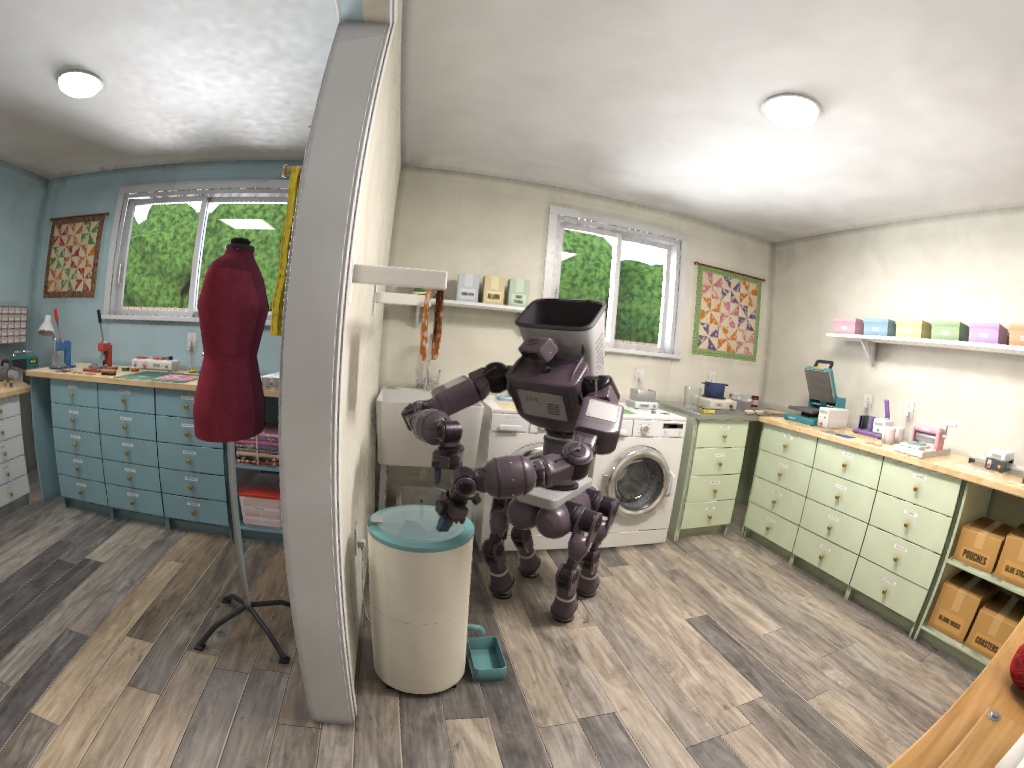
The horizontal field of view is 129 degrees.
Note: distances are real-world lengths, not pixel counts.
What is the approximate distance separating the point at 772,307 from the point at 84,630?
4863mm

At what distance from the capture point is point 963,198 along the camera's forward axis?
4.779 ft

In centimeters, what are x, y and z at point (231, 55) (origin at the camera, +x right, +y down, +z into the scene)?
(-112.6, -131.9, 124.0)

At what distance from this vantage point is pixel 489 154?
95.93 inches

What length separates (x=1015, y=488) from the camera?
1.006 meters

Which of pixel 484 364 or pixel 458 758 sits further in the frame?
pixel 484 364

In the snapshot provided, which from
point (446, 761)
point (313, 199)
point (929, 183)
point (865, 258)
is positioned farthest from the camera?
point (865, 258)

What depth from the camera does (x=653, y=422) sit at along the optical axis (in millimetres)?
2599

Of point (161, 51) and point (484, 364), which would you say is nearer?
point (161, 51)

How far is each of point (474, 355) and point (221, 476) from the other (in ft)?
5.627

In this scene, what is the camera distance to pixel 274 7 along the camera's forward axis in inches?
39.65

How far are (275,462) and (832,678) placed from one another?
2.866 m

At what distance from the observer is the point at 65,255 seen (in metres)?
2.107

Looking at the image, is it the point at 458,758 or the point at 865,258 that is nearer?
the point at 458,758

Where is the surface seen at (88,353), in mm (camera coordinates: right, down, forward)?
(-3056, -220, 2267)

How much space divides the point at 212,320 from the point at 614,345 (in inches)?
103.68

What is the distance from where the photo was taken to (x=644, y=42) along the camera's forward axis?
121.1 cm

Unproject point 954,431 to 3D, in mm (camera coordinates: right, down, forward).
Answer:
(2563, 275, 1734)

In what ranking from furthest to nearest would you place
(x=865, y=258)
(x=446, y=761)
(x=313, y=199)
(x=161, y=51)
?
1. (x=865, y=258)
2. (x=161, y=51)
3. (x=446, y=761)
4. (x=313, y=199)

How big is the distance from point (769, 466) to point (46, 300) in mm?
5409

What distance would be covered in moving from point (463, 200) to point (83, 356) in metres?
3.014

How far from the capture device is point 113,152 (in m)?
1.876

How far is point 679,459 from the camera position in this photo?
2.680 meters
